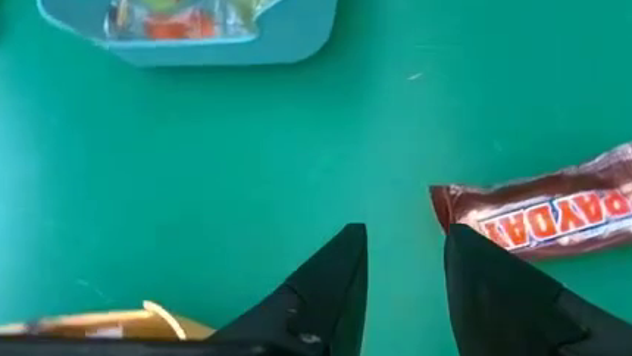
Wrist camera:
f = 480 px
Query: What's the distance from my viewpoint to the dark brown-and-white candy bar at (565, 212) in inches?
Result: Approximately 6.9 in
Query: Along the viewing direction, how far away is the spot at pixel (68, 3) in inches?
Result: Approximately 10.4 in
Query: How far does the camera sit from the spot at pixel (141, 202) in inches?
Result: Approximately 10.4 in
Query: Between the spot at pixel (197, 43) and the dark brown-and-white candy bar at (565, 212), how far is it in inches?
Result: Approximately 7.3 in
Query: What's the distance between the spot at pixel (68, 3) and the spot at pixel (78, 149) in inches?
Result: Approximately 3.3 in
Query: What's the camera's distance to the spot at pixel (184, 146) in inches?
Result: Approximately 10.5 in
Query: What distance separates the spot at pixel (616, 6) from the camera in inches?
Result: Approximately 8.3 in
